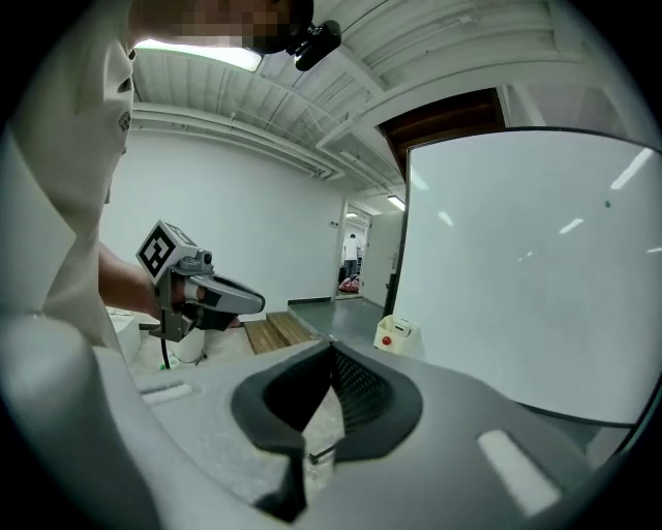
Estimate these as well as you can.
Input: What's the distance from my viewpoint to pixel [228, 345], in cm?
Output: 153.0 centimetres.
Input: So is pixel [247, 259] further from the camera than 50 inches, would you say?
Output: Yes.
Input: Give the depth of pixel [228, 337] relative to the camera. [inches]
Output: The depth is 65.5 inches.
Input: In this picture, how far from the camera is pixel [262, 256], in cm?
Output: The camera is 213.2 centimetres from pixel [262, 256].
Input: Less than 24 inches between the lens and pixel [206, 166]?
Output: No.
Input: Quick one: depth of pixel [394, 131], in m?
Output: Estimated at 1.396 metres.
